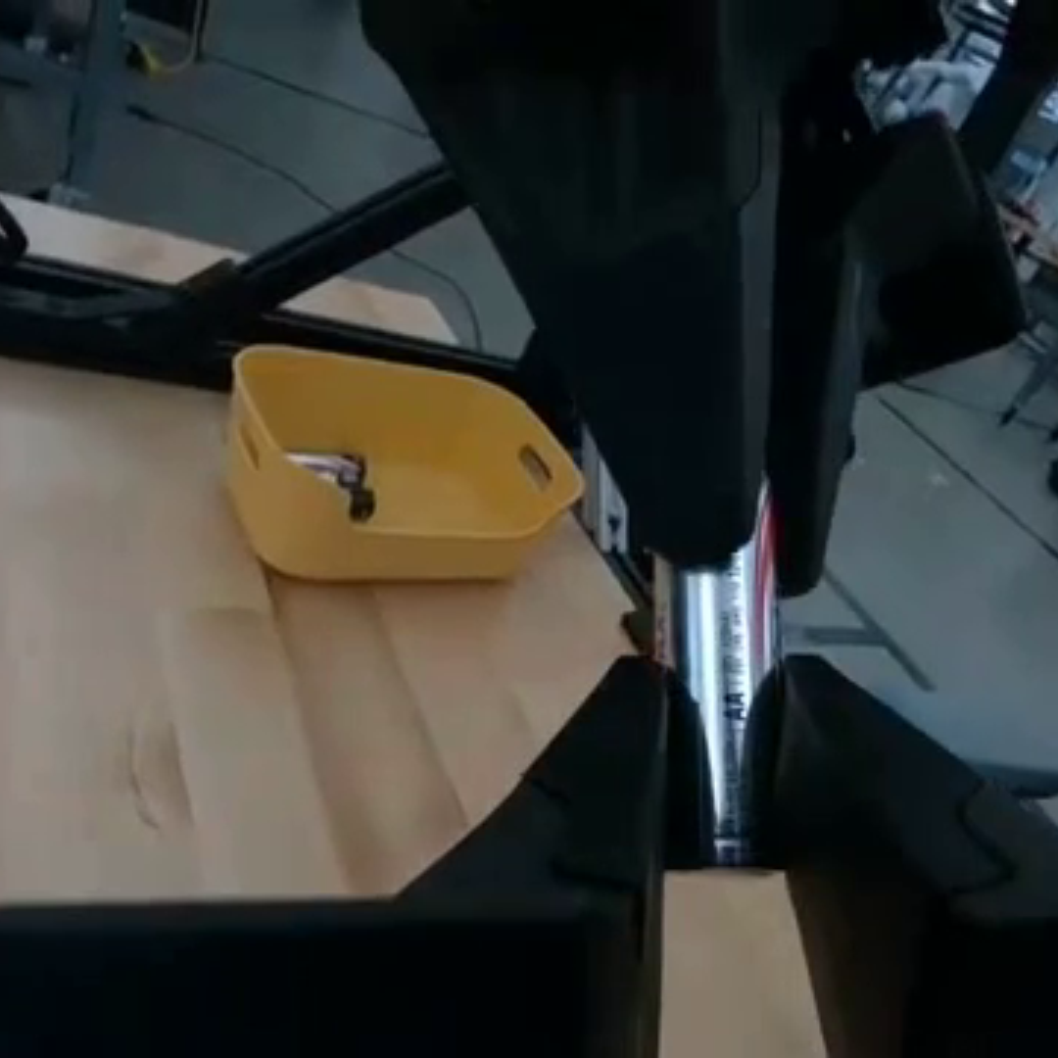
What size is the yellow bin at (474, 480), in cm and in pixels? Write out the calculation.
Physical size ≈ 15.7 cm
Opposite edges: (230, 454), (577, 498)
Size in pixels = sqrt((577 - 230)^2 + (498 - 454)^2) = 350 px
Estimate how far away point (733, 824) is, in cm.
9.5
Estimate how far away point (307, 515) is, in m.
0.386
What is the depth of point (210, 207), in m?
2.760
